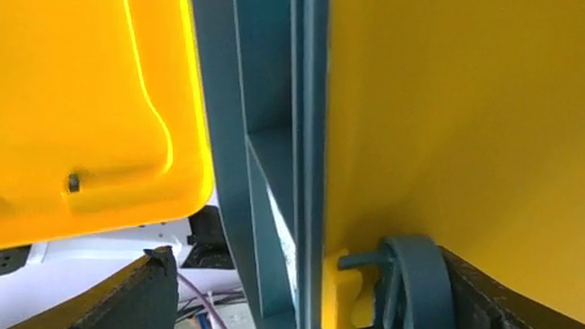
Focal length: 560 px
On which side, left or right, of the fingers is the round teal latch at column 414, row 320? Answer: right
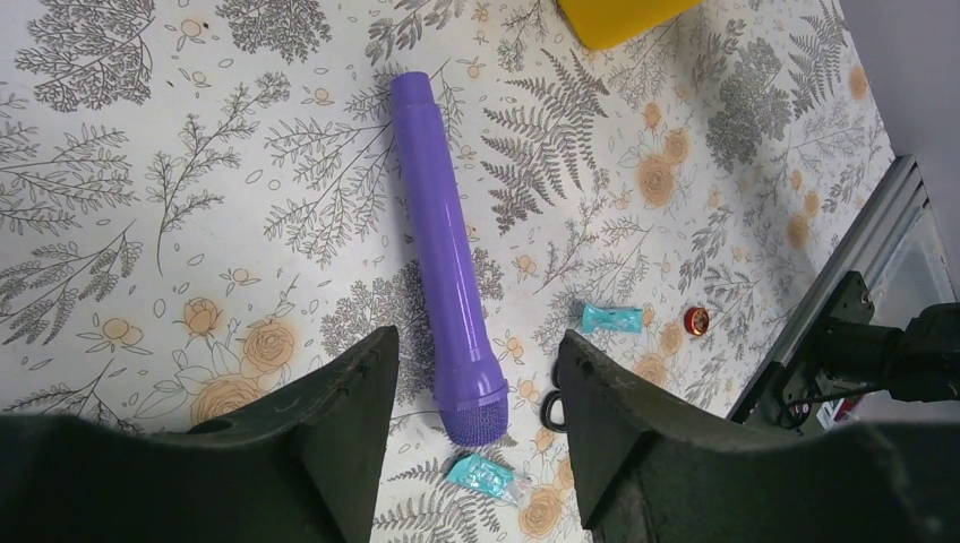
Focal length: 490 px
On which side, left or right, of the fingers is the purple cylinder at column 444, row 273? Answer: left
